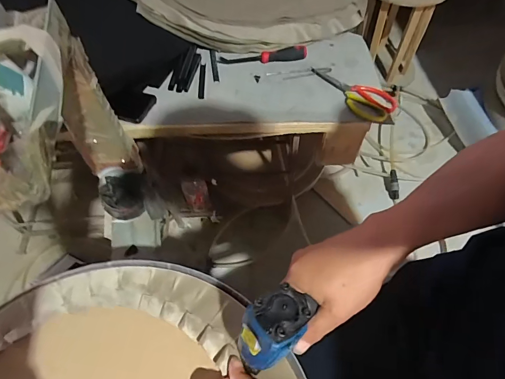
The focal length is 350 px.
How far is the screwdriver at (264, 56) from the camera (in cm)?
79.0
